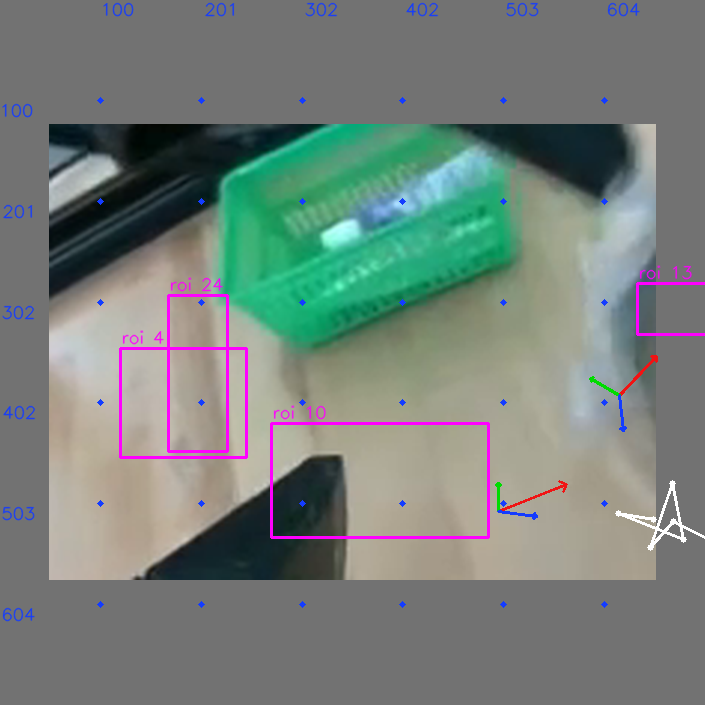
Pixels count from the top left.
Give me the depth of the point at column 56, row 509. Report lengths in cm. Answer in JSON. {"result_cm": 51.5}
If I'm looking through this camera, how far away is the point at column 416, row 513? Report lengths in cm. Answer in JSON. {"result_cm": 39.8}
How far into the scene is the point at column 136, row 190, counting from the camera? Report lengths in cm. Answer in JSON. {"result_cm": 66.7}
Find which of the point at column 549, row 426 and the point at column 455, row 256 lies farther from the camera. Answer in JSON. {"result": "point at column 455, row 256"}
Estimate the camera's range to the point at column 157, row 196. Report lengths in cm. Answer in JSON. {"result_cm": 64.9}
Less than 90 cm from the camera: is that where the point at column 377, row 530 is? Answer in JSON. {"result": true}
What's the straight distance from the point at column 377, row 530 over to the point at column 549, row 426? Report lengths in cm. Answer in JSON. {"result_cm": 8.3}
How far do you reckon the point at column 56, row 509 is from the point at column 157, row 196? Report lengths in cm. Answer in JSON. {"result_cm": 22.9}
